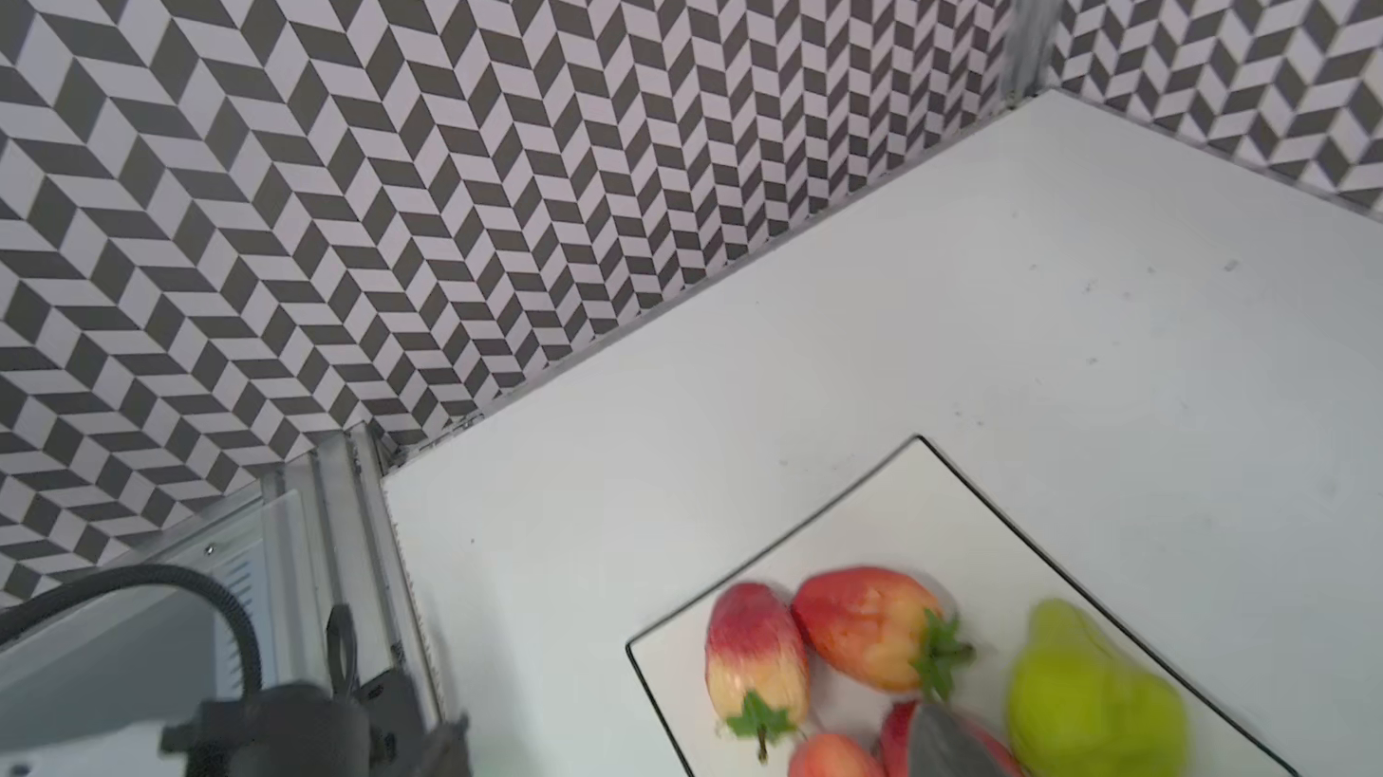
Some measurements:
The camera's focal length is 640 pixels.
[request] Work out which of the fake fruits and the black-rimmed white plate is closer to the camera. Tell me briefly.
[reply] Looks like the fake fruits.
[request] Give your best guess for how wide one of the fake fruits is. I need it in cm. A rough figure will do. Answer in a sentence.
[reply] It measures about 6 cm.
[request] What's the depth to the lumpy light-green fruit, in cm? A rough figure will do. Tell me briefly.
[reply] Roughly 26 cm.
